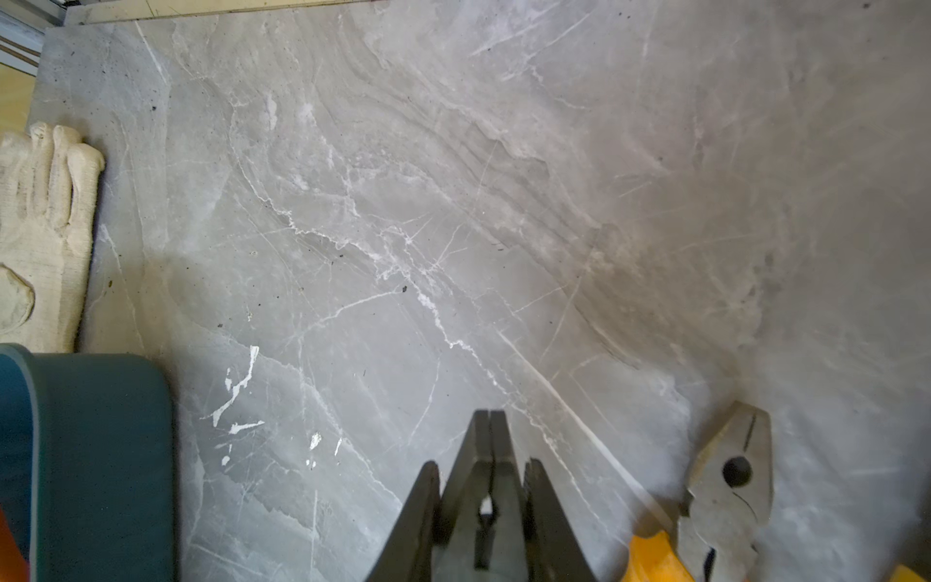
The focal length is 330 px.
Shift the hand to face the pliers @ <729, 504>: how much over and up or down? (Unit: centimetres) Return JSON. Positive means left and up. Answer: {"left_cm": -8.9, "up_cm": -2.6}
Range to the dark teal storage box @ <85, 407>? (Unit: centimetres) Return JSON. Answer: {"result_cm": 18.7}
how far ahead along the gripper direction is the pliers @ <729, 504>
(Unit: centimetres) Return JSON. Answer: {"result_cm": 1.0}
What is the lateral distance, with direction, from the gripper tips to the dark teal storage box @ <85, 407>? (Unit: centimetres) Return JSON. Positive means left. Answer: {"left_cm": 22.4}
